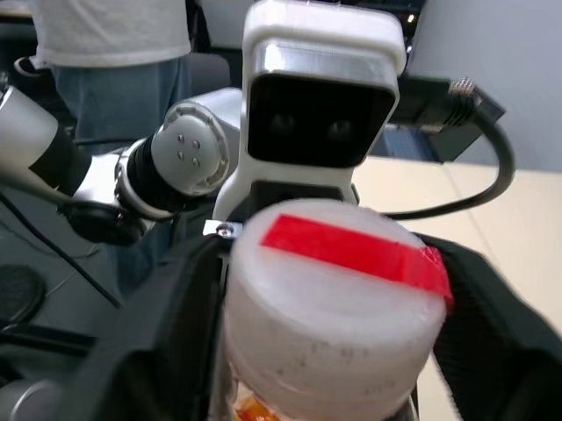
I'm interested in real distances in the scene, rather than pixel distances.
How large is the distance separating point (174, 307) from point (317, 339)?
3.0cm

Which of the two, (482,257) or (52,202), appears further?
(52,202)

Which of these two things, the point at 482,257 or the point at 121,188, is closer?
the point at 482,257

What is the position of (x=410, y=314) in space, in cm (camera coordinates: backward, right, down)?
(-7.0, 2.8, 2.1)

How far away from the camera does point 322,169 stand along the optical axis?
0.125 meters

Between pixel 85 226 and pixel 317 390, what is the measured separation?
283 mm

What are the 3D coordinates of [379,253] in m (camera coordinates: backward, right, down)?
(-0.077, 0.024, 0.009)

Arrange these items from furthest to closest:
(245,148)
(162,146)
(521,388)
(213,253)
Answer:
(162,146), (245,148), (213,253), (521,388)

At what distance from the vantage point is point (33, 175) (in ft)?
0.864

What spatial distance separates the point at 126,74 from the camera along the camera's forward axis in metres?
0.657

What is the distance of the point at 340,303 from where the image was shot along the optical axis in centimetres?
6.9

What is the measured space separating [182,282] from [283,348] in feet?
0.084

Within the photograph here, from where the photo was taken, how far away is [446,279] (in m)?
0.074

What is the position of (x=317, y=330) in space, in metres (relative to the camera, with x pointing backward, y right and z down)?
(-0.065, 0.008, 0.022)

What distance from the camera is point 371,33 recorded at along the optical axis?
96 mm

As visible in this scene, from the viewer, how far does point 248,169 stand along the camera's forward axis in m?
0.129

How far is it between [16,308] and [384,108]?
1290 millimetres

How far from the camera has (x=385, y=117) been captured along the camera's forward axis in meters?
0.104

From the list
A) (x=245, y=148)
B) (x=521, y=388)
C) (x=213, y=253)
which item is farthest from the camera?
(x=245, y=148)

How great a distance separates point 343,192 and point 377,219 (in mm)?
51

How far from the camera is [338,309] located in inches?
2.68

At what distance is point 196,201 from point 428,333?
0.763 ft

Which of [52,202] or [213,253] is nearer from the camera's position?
[213,253]
